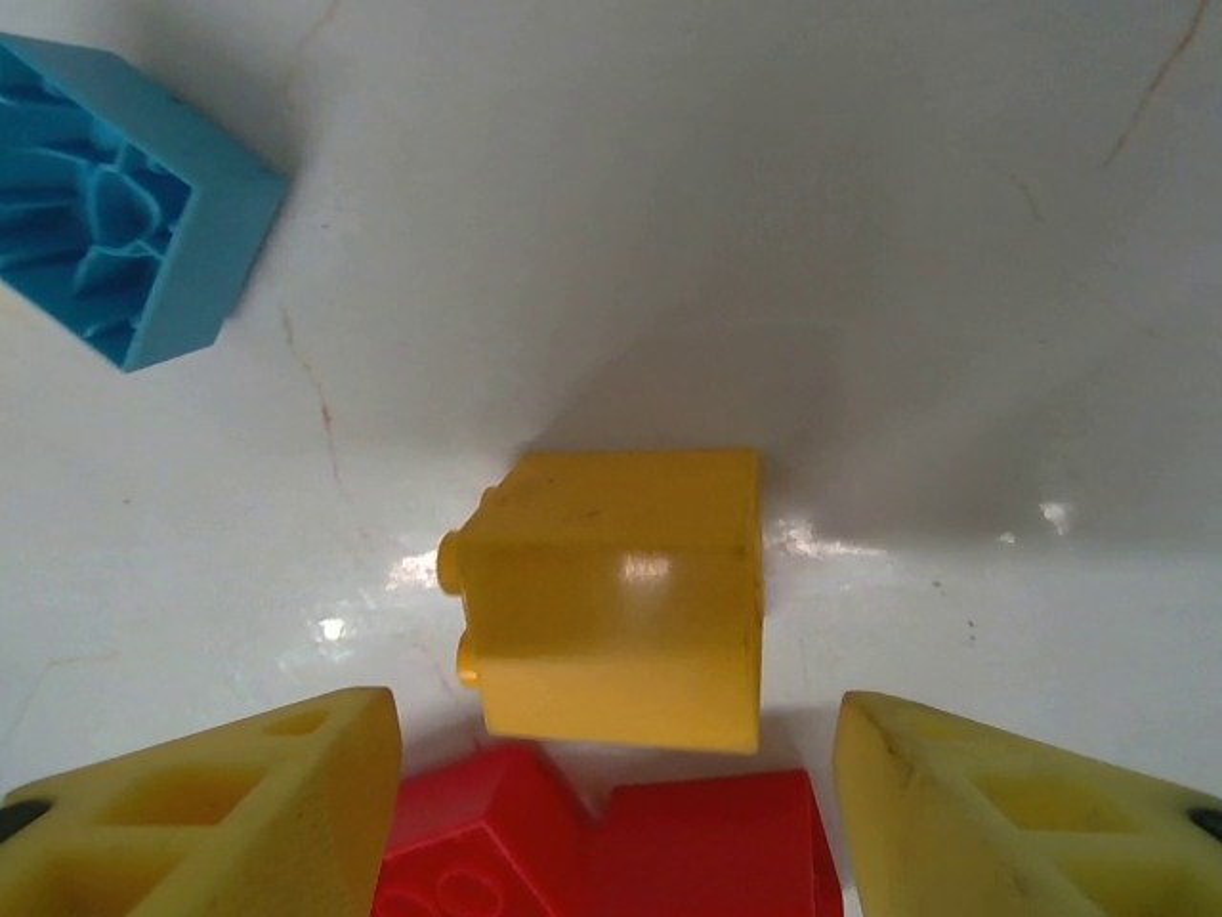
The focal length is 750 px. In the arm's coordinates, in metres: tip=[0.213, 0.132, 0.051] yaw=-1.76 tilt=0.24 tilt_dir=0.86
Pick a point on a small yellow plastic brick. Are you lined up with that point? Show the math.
Small yellow plastic brick: at (611, 598)
Going straight down, the gripper lands at: (626, 698)
Gap right in the image ≈ -0.002 m
Gap up in the image ≈ 0.015 m
Image right, in the arm's axes = (cos(yaw), sin(yaw)) = (cos(-1.76), sin(-1.76)) = (-0.188, -0.982)
Image up, in the arm's axes = (-sin(yaw), cos(yaw)) = (0.982, -0.188)
Move = gap right · image right + gap up · image up = -0.002 · (-0.188, -0.982) + 0.015 · (0.982, -0.188) = (0.015, -0.001) m
Target = tip + move = (0.213, 0.132) + (0.015, -0.001) = (0.228, 0.131) m
Distance to move = √(0.015² + (-0.001)²) = 0.015 m
Lined up (within 0.02 m)? 0.015 < 0.02, so yes
